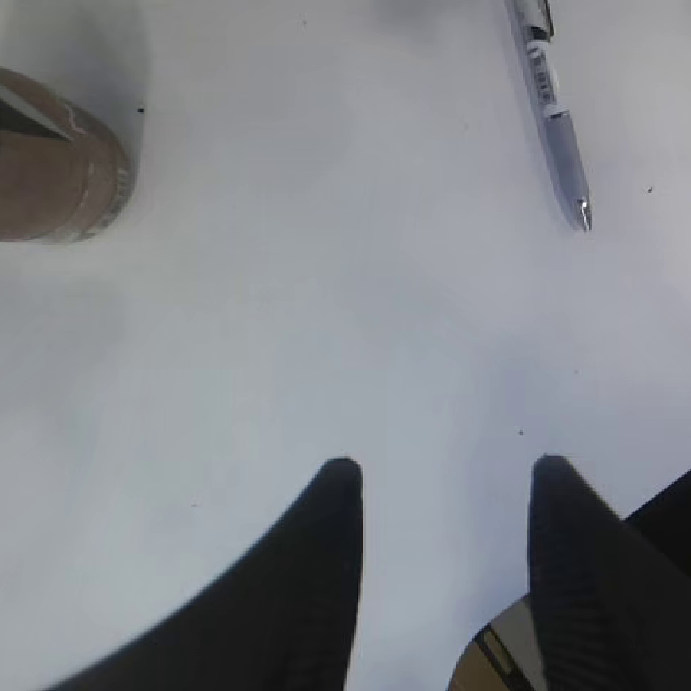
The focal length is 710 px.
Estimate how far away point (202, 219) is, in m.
0.317
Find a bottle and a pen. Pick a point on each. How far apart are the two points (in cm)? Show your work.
Bottle: at (51, 169), depth ≈ 23.1 cm
Pen: at (559, 136), depth ≈ 32.8 cm
Gap across the image ≈ 18.5 cm
Depth gap = 32.8 − 23.1 = 9.7 cm
Total distance = √(gap across the image² + depth gap²) = √(18.5² + 9.7²) = 20.9 cm
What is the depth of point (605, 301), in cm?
34.8
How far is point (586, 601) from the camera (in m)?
0.084
